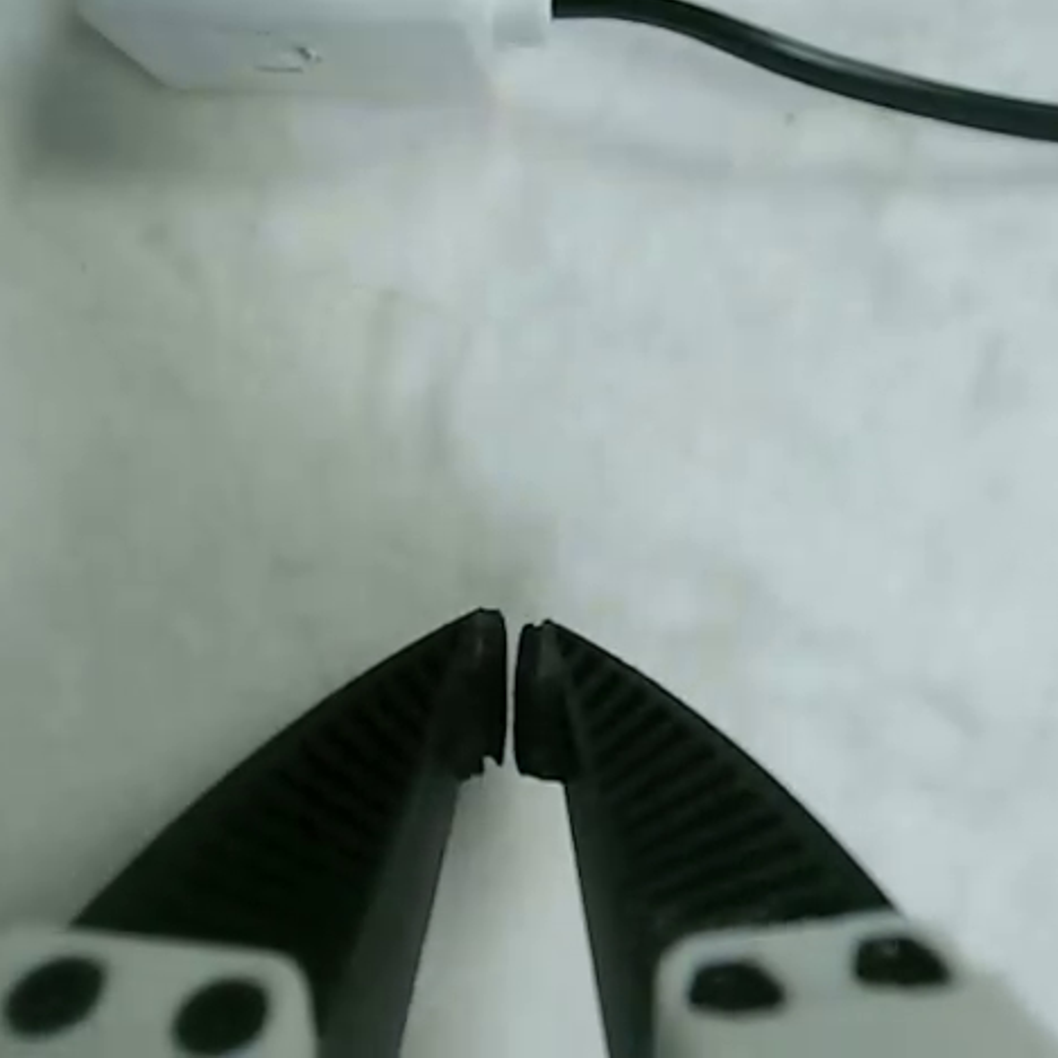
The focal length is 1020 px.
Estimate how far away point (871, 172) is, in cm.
13.8
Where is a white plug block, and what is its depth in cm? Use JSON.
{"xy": [403, 35], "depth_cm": 13.4}
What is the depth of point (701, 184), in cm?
13.8
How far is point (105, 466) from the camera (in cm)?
13.3
